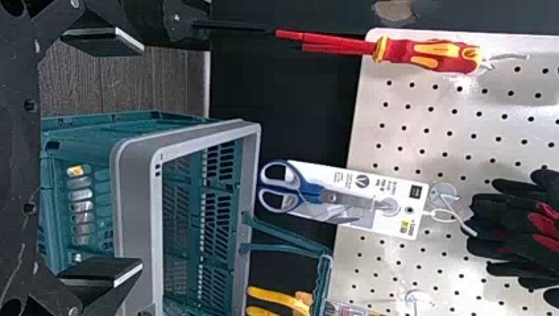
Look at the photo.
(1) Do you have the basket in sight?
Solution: Yes
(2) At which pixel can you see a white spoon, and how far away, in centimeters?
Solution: No white spoon in view, so I can't say.
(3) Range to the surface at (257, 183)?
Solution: It's 38.6 cm away.
